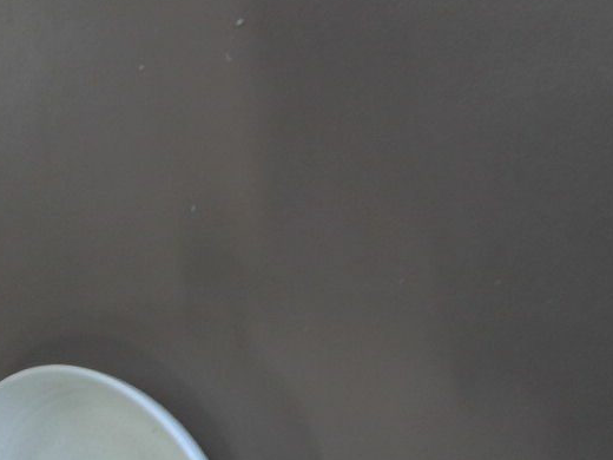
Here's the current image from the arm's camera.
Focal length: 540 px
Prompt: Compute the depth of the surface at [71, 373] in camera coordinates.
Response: Depth: 27.1 cm.

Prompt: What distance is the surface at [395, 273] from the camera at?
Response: Depth: 23.2 cm.

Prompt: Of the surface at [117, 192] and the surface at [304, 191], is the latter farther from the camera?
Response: no

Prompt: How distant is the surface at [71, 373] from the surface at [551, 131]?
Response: About 24.5 cm, straight-line.

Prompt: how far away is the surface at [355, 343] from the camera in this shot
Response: Roughly 23.8 cm.

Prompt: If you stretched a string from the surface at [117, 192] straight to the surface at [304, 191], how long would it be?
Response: Around 10.8 cm.

